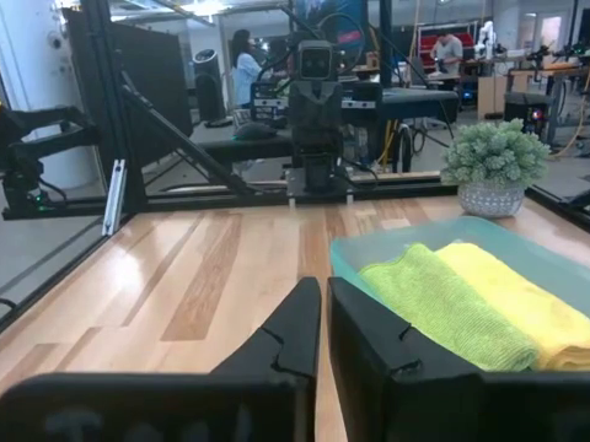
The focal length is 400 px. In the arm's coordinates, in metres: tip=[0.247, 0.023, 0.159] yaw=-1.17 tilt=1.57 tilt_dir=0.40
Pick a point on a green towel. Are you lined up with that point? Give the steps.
Green towel: pixel (443, 306)
Spot straight below the gripper: below the image
Offset right in the image: about 0.110 m
Offset up in the image: about 0.175 m
Image right, in the arm's axes = (cos(yaw), sin(yaw)) = (cos(-1.17), sin(-1.17)) = (0.390, -0.921)
Image up, in the arm's axes = (-sin(yaw), cos(yaw)) = (0.921, 0.390)
Move = offset right * image right + offset up * image up = 0.110 * (0.390, -0.921) + 0.175 * (0.921, 0.390) = (0.204, -0.033) m
Goal = tip + move = (0.247, 0.023) + (0.204, -0.033) = (0.451, -0.010) m
Distance to move = sqrt(0.204^2 + (-0.033)^2) = 0.207 m
Lined up (within 0.02 m)? 0.207 >= 0.02, so no
